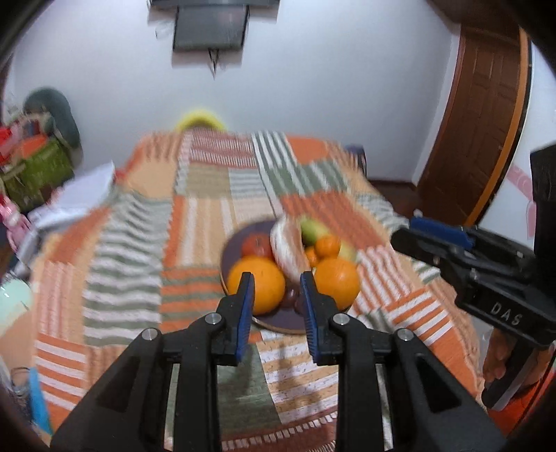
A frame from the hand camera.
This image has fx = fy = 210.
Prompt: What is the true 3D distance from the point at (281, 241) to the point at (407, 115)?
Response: ~1.91 m

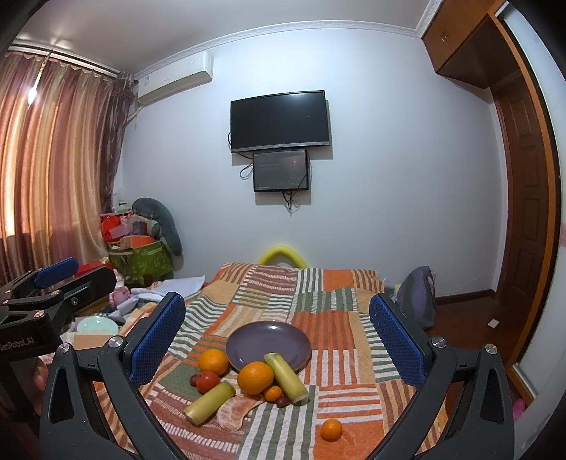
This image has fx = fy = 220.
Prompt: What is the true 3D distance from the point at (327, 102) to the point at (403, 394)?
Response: ~1.71 m

